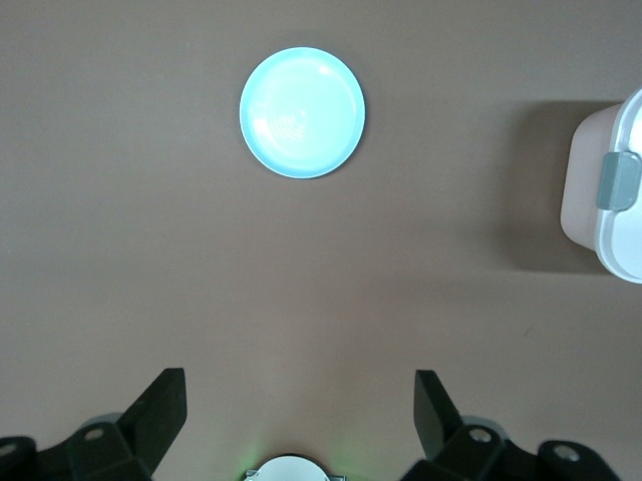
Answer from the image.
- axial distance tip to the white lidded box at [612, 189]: 280 millimetres.
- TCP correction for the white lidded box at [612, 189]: 334 millimetres to the right / 100 millimetres up.
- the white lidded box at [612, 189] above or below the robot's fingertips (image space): Above.
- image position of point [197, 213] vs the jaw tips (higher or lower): Higher.
